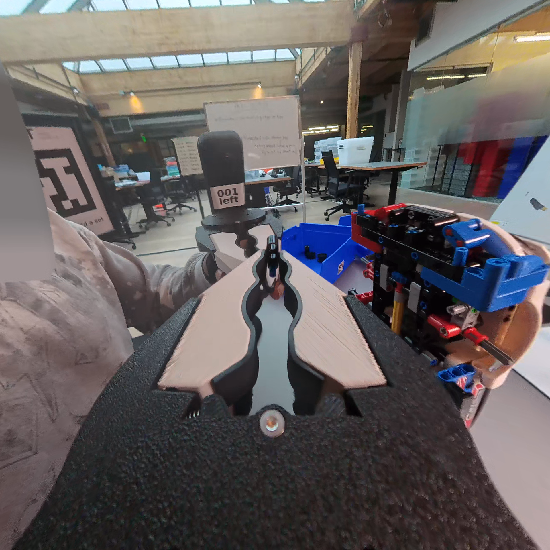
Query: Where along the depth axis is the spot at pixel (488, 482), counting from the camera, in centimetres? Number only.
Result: 4.7
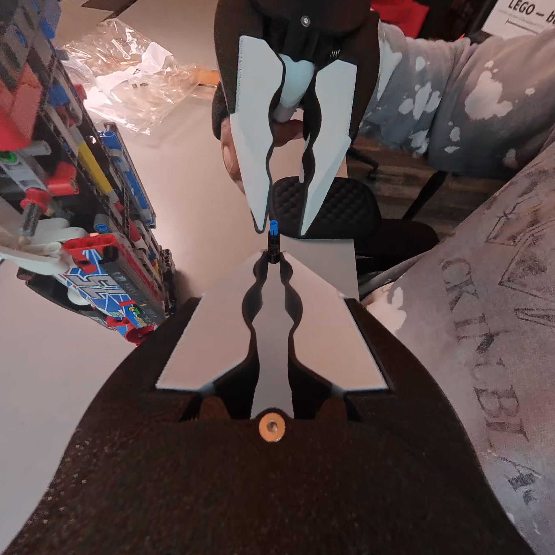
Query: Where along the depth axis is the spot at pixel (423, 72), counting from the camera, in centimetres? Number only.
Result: 25.3
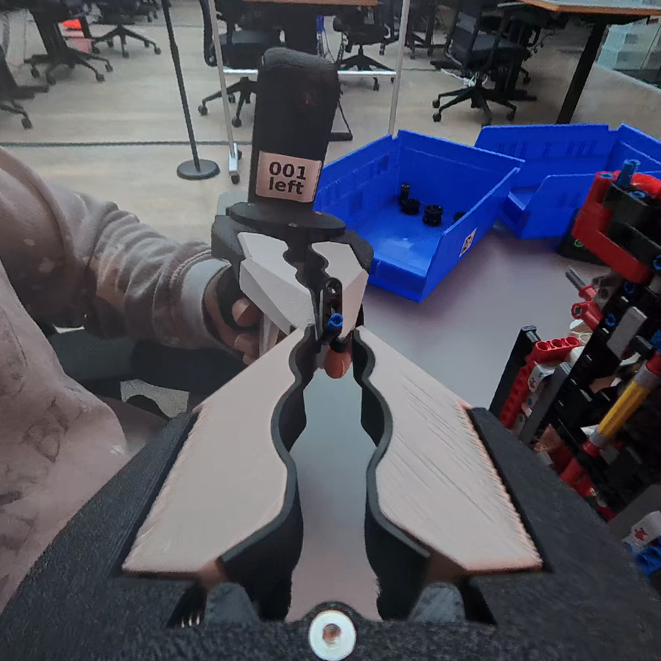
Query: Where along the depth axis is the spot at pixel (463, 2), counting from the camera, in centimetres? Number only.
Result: 314.4
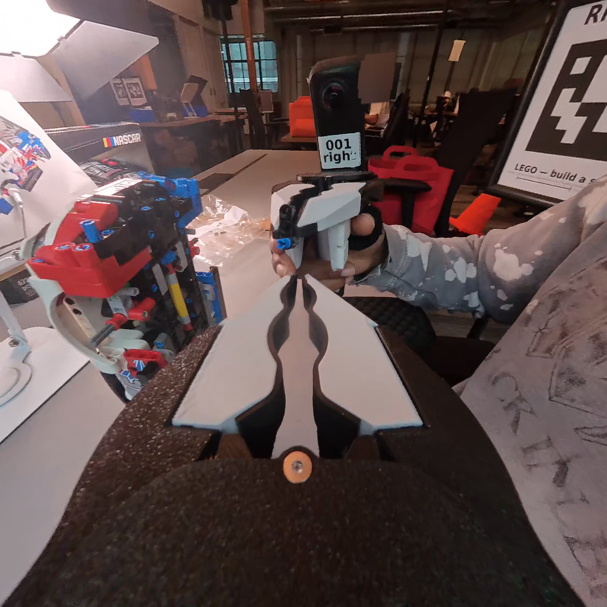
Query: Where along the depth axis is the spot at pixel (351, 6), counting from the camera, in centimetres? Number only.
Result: 476.6
